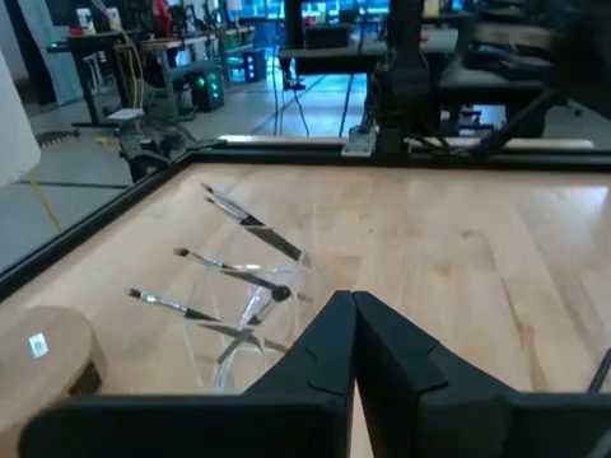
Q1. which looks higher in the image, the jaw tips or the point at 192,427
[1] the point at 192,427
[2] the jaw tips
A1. 2

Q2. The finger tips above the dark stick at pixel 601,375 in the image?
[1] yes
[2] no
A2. 1

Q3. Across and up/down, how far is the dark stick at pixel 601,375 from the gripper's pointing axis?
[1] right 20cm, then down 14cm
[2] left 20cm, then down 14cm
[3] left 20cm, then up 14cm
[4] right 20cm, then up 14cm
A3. 1

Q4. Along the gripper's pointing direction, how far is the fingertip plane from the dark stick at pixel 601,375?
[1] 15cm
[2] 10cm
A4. 1

